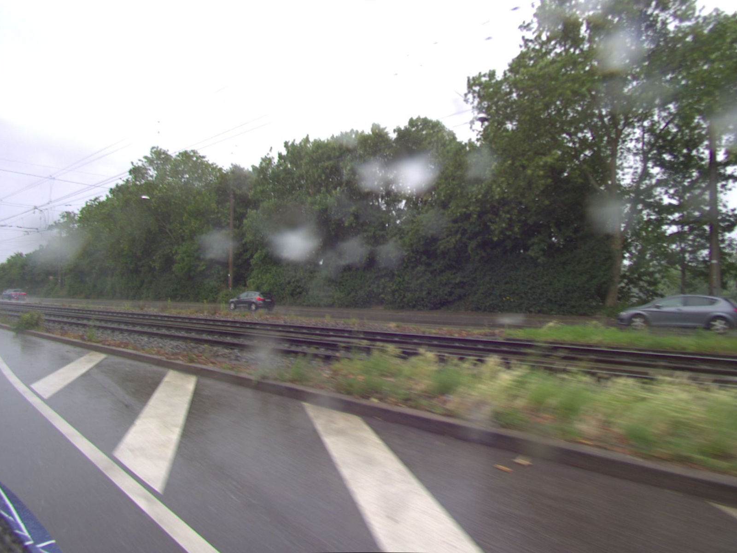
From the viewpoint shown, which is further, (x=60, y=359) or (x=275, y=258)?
(x=275, y=258)

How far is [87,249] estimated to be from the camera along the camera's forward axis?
6665cm

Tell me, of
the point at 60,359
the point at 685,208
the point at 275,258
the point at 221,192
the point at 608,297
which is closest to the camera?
the point at 60,359

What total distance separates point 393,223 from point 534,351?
2453 cm

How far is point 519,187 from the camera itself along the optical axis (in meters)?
23.7

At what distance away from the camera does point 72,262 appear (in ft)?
243

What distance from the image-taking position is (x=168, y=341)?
42.5 feet

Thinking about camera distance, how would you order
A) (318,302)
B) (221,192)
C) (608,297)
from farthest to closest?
(221,192), (318,302), (608,297)

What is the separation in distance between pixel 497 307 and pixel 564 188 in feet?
25.6

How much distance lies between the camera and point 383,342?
11.9 metres

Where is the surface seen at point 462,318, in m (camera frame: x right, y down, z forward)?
(5.41, 2.32, 26.38)

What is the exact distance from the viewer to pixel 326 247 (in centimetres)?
3910

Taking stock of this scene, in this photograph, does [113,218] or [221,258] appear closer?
[221,258]

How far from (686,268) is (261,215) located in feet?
113

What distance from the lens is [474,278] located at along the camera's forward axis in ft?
96.3

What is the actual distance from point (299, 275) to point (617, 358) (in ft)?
106

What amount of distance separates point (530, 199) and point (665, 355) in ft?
49.6

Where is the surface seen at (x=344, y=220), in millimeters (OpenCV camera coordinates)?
(-1866, -4292, 36466)

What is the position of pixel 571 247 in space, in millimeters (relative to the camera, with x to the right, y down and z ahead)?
(11452, -1600, 25800)

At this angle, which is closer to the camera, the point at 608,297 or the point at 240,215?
the point at 608,297

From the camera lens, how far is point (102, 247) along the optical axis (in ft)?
193

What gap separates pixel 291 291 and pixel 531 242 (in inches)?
845

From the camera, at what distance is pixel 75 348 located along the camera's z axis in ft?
36.7
